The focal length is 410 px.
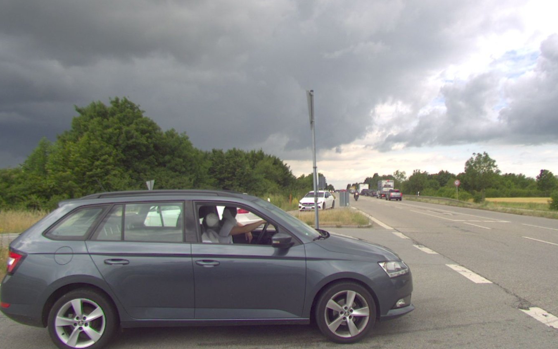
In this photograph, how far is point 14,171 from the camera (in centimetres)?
3155

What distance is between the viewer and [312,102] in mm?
8109

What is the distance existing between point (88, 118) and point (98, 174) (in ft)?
22.9

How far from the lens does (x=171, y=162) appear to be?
1458 inches

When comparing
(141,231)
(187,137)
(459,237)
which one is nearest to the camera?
(141,231)

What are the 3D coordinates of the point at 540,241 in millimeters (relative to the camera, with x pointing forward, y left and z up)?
(11790, -7848, -1936)

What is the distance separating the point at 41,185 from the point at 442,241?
28.6m

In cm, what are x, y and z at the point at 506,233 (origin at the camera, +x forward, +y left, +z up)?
(1413, -810, -203)

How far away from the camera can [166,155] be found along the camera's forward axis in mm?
39009

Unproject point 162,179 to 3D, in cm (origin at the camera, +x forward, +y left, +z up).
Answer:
(3561, 981, -45)

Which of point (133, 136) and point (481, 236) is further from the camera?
point (133, 136)

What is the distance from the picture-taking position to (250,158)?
5829 centimetres

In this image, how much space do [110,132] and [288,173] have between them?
98.2 feet

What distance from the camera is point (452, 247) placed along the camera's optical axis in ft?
33.9

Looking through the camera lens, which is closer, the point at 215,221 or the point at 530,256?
the point at 215,221

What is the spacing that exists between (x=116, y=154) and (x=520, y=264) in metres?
31.5

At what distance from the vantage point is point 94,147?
33086mm

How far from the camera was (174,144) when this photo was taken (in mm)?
38037

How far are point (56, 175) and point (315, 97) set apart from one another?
2913 cm

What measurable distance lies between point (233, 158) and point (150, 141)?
10.2 meters

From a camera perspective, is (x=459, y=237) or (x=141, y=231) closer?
(x=141, y=231)

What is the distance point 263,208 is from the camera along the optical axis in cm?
405

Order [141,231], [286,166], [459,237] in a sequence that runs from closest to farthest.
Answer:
[141,231] → [459,237] → [286,166]
